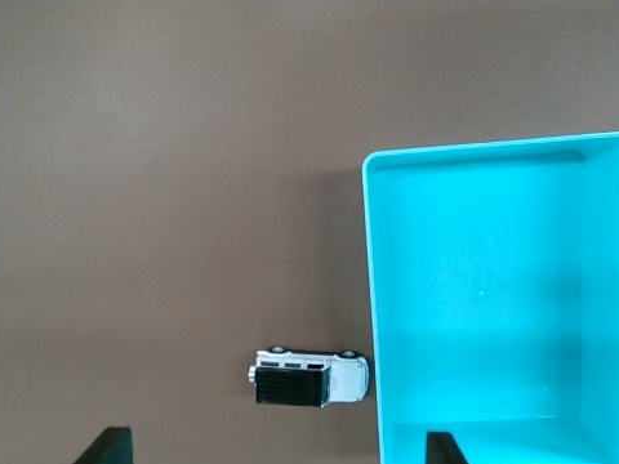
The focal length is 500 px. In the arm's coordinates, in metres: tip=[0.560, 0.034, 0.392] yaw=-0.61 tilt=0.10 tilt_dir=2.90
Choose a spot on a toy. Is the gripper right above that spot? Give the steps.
Toy: at (312, 378)
Where the gripper would land: (335, 258)
Error right in the picture ≈ -0.023 m
Error up in the picture ≈ -0.120 m
Picture right, in the arm's axes = (cos(yaw), sin(yaw)) = (cos(-0.61), sin(-0.61)) = (0.820, -0.573)
Picture up, in the arm's axes = (-sin(yaw), cos(yaw)) = (0.573, 0.820)
Move = error right · picture right + error up · picture up = -0.023 · (0.820, -0.573) + (-0.120) · (0.573, 0.820) = (-0.088, -0.085) m
New position = tip + move = (0.560, 0.034) + (-0.088, -0.085) = (0.472, -0.051) m
Distance to move = √((-0.088)² + (-0.085)²) = 0.122 m
Lined up (within 0.02 m)? 0.122 ≥ 0.02, so no
